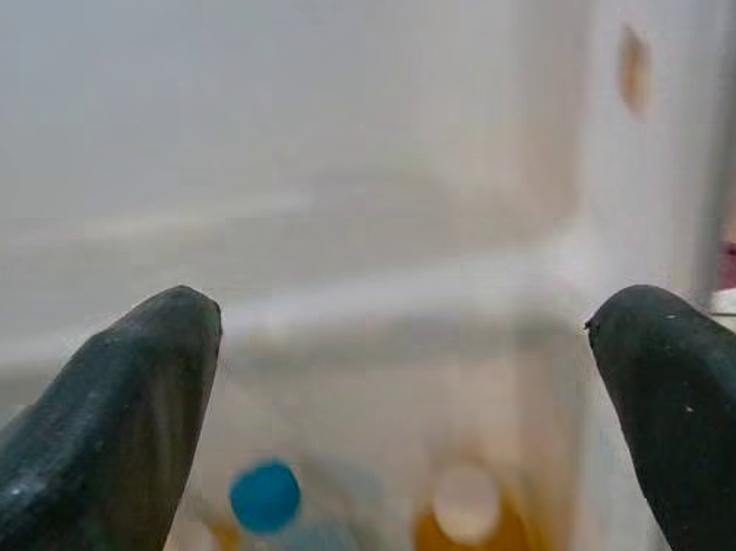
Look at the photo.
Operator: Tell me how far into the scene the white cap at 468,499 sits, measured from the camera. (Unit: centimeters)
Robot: roughly 25.9 centimeters
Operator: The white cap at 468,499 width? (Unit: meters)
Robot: roughly 0.030 meters
